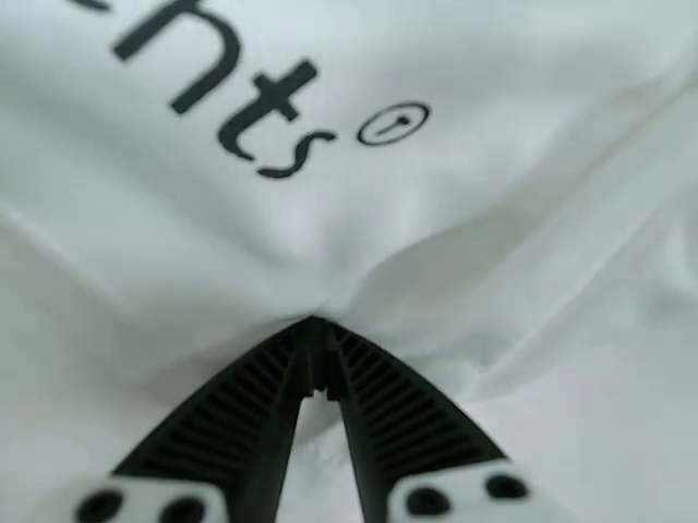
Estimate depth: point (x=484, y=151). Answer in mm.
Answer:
137 mm
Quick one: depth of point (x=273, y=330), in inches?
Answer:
6.0 in
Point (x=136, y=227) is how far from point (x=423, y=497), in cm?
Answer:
9.8 cm
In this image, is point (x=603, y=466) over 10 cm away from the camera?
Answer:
yes
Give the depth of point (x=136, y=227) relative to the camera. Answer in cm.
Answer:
13.3 cm
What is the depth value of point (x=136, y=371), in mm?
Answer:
150 mm
